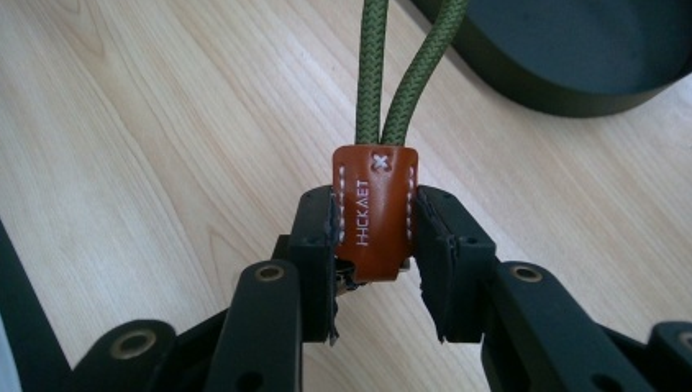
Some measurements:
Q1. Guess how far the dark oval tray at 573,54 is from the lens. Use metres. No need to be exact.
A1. 0.22

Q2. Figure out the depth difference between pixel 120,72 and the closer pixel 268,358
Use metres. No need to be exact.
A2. 0.18

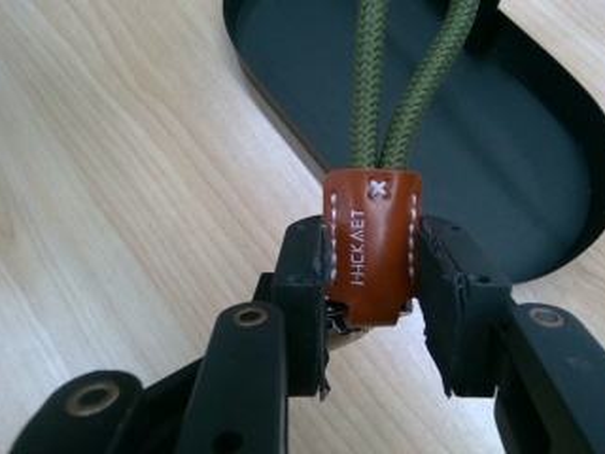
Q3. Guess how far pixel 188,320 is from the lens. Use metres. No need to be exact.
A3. 0.25

